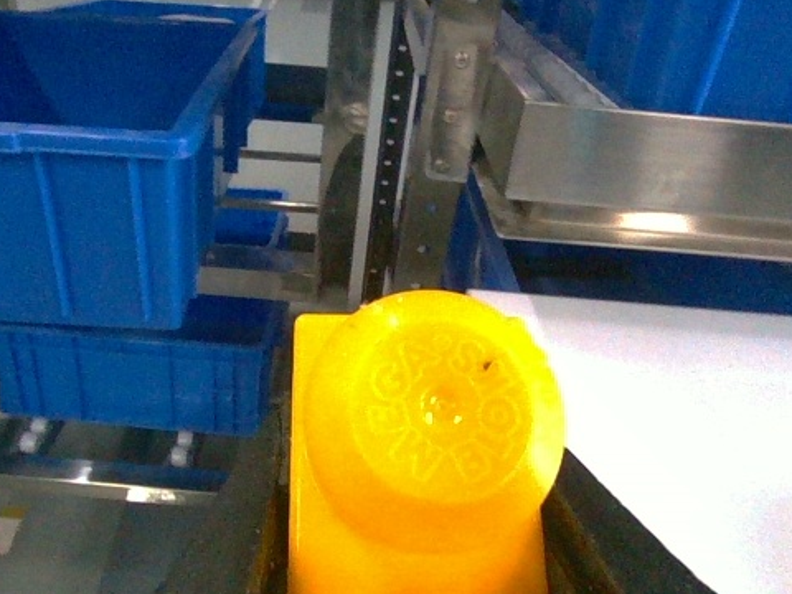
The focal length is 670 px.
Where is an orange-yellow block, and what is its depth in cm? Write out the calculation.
Position in the image: (428, 423)
Edge pixels: (290, 478), (549, 485)
Apparent size = sqrt((549 - 290)**2 + (485 - 478)**2) = 259 px
True size ~ 2.9 cm
Depth = focal length * true size / apparent size = 670 * 2.9 / 259 = 7.5 cm
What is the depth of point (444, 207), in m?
0.654
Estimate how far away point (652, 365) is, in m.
0.520
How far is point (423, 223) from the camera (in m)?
0.674
